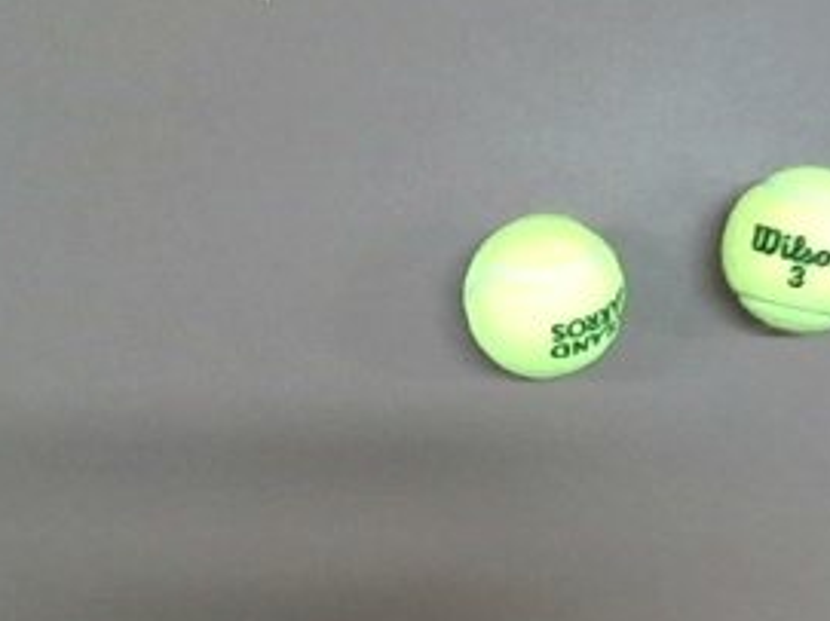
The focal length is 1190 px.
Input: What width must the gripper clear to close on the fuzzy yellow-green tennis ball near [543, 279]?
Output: approximately 6.5 centimeters
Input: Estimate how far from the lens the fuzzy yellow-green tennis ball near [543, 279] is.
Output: approximately 47.1 centimeters
